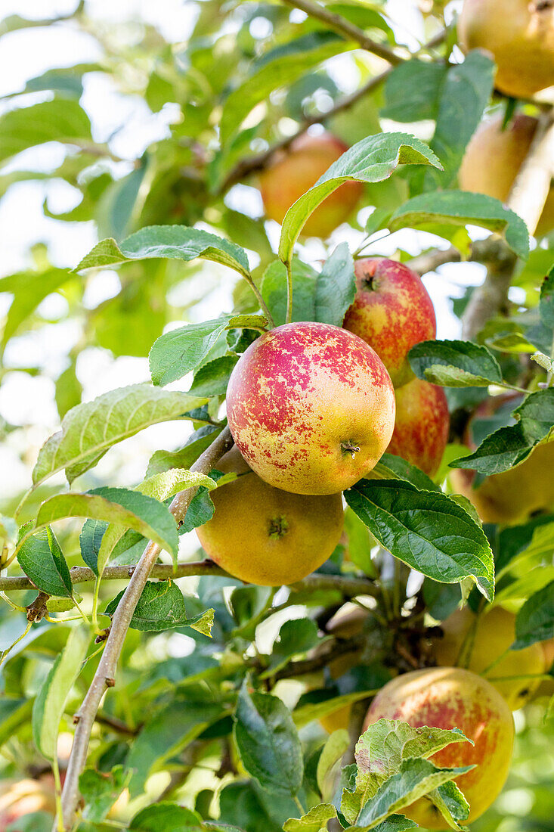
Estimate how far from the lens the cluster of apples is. Roughly 18.4in
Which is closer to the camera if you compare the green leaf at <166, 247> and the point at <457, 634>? The green leaf at <166, 247>
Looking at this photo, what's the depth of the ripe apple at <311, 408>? Roughly 18.4in
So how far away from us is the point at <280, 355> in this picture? Roughly 18.7in
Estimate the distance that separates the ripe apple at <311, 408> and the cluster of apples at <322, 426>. Roughly 0.4in
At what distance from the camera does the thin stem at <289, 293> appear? Roughly 20.4in
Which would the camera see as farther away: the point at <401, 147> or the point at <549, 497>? The point at <549, 497>
